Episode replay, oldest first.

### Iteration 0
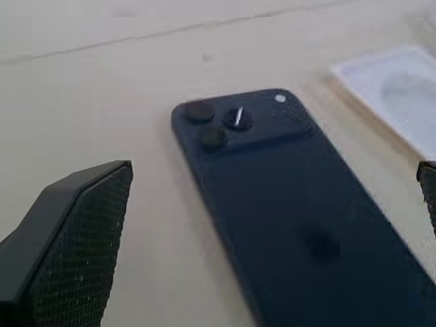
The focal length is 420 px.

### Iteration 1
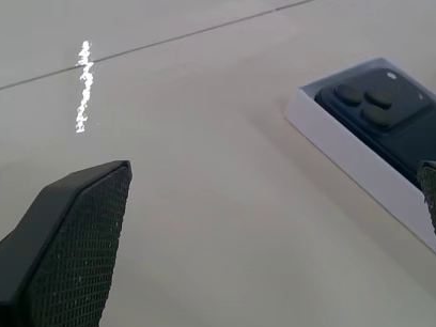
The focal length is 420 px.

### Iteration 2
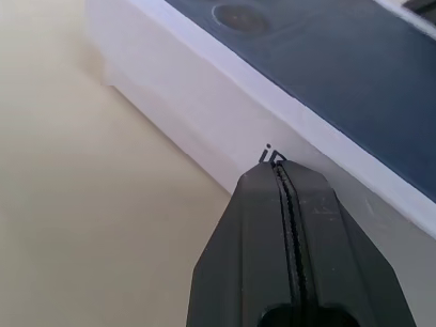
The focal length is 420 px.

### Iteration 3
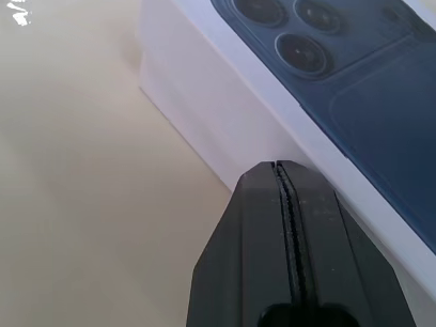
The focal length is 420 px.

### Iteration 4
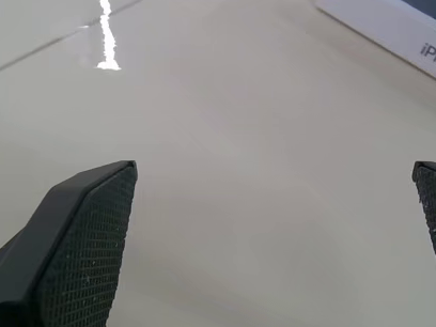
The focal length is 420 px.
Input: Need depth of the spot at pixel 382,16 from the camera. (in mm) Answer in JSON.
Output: {"value_mm": 241}
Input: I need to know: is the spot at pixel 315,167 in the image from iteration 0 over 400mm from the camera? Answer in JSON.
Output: {"value": false}
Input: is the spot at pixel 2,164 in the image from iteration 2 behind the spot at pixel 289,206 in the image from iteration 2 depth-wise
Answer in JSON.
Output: {"value": true}
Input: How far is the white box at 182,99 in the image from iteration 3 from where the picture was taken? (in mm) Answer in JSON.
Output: {"value_mm": 134}
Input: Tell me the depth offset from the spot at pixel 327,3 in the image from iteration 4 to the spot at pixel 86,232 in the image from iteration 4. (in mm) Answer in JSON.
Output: {"value_mm": -189}
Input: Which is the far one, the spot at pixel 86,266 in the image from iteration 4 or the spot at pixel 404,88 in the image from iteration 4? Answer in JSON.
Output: {"value": "spot at pixel 404,88 in the image from iteration 4"}
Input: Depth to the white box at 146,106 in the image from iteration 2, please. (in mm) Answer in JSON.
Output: {"value_mm": 149}
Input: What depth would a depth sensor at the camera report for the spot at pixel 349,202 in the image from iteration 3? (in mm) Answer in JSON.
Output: {"value_mm": 94}
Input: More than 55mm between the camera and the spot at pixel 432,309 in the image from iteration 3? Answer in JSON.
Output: {"value": true}
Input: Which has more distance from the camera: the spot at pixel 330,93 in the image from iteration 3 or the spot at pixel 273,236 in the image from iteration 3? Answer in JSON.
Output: {"value": "spot at pixel 330,93 in the image from iteration 3"}
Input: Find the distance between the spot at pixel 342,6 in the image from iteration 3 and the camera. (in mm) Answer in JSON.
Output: {"value_mm": 133}
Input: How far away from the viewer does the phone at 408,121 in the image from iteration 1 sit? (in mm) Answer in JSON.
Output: {"value_mm": 226}
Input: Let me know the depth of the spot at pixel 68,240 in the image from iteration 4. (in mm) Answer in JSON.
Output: {"value_mm": 67}
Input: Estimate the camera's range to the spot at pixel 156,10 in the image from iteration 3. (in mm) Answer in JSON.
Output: {"value_mm": 121}
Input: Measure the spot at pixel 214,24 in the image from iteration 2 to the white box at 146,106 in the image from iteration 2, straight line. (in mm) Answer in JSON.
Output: {"value_mm": 44}
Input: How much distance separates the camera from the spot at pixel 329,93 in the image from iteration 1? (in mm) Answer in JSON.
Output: {"value_mm": 226}
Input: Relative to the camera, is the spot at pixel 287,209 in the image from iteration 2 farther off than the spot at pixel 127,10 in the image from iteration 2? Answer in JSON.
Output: {"value": false}
